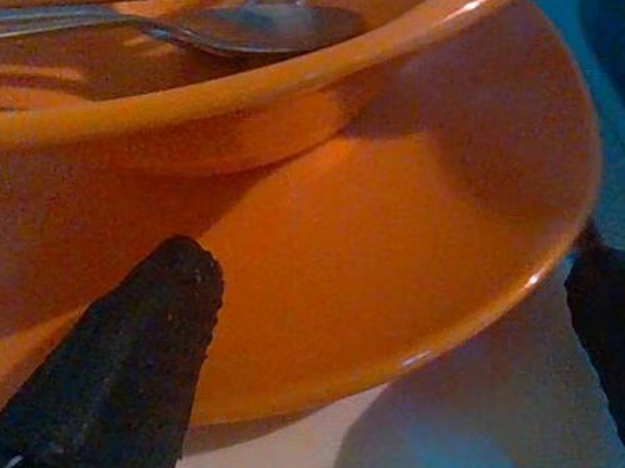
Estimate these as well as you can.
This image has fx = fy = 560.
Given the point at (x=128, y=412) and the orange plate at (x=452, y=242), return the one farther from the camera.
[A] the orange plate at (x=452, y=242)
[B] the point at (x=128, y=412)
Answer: A
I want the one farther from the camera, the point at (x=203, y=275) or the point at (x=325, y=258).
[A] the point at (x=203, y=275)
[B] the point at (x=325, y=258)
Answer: B
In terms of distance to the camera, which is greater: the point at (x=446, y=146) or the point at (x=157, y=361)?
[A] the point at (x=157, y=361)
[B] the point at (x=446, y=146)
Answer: B
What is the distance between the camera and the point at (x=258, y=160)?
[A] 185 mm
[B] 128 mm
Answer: B
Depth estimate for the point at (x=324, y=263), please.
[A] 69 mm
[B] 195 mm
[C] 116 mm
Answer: C
